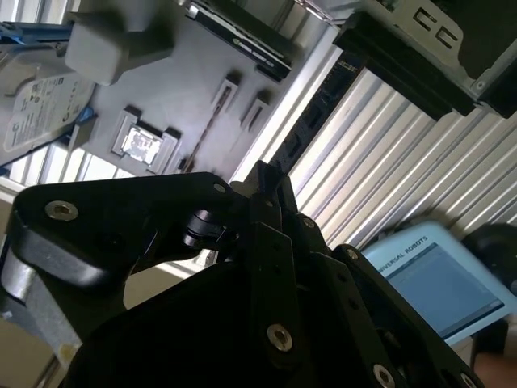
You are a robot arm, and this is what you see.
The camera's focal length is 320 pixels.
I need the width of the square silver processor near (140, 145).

around 0.036 meters

